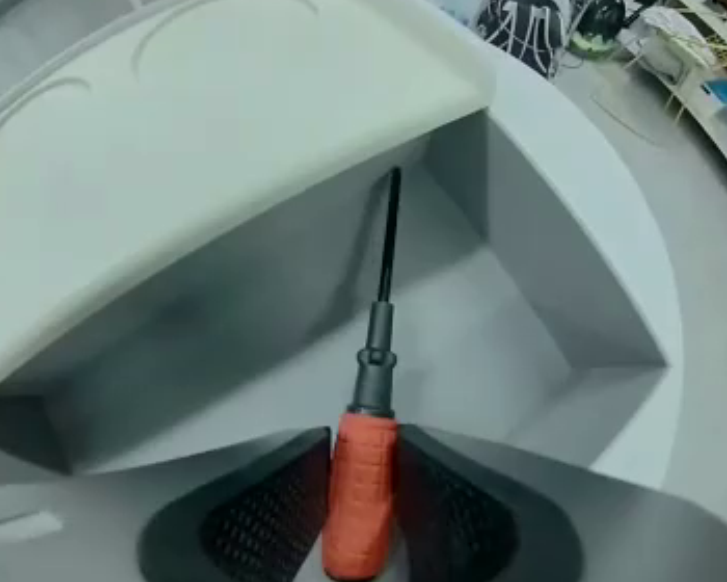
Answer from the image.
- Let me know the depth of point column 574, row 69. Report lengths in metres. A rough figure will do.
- Looks like 1.21 metres.
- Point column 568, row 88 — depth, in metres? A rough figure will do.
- Roughly 1.16 metres.
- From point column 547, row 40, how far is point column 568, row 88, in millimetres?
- roughly 412 millimetres
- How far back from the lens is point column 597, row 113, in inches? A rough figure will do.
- The depth is 44 inches.
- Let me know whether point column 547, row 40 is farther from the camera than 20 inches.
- yes
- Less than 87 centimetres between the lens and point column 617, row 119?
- no
